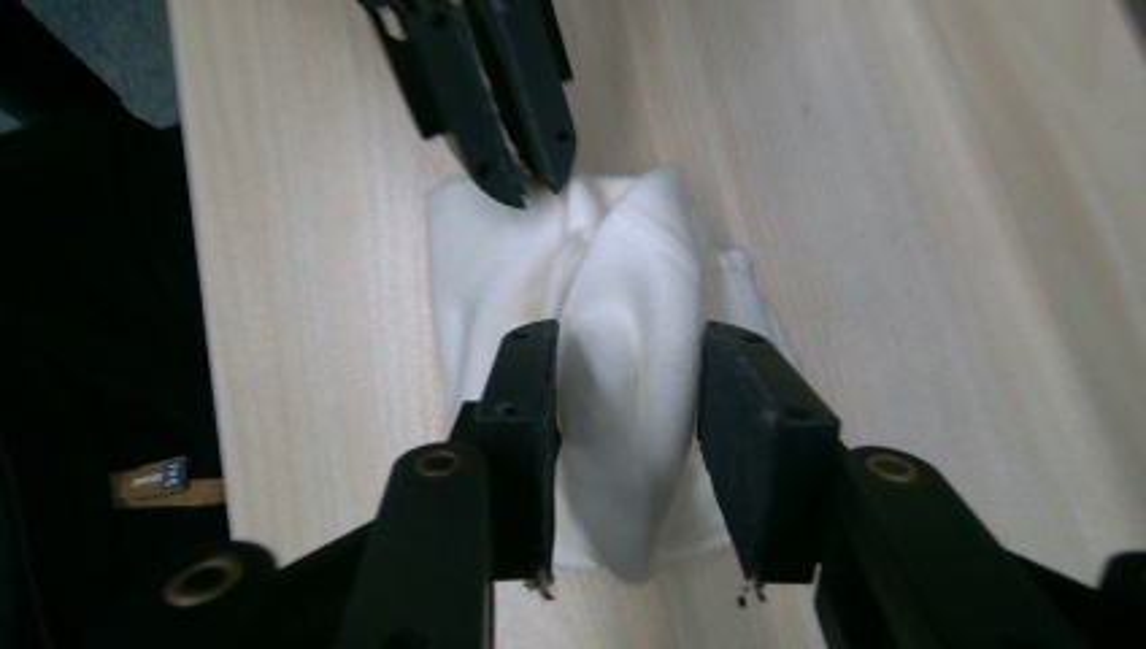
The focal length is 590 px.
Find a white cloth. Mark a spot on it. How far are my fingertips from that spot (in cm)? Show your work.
Where the fingertips would meet: pixel (618, 358), depth ~ 11.2 cm
White cloth: pixel (604, 260), depth ~ 9.4 cm
Ahead = object depth - fingertip depth = 9.4 - 11.2 = -1.8 cm
Right of the fingertips ~ -0.4 cm
Down from the fingertips ~ -1.7 cm
Total distance = sqrt(ahead**2 + right**2 + down**2) = sqrt((-1.8)**2 + (-0.4)**2 + (-1.7)**2) = 2.5 cm
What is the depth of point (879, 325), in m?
0.14
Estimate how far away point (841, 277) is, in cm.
14.3
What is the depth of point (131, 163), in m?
0.28
